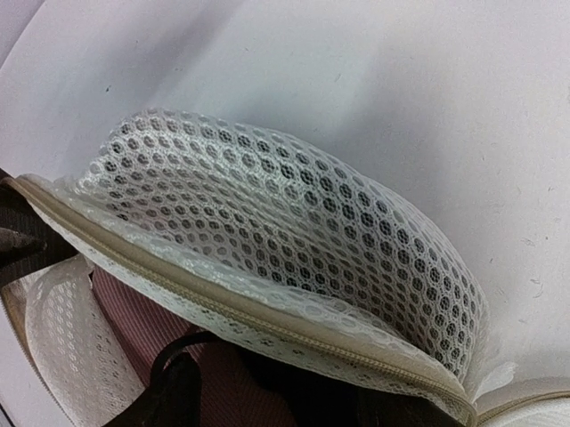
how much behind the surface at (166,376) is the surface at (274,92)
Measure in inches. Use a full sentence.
The camera's distance to the surface at (274,92) is greater than its distance to the surface at (166,376) by 2.9 inches.
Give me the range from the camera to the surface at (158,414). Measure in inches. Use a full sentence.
In this image, the depth of the surface at (158,414) is roughly 2.4 inches.
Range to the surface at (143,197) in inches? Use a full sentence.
The surface at (143,197) lies at roughly 3.6 inches from the camera.
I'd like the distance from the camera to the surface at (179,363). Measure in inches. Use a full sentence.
From the viewpoint of this photo, the surface at (179,363) is 3.3 inches away.
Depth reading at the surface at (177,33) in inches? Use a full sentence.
Seen from the camera, the surface at (177,33) lies at a depth of 7.1 inches.
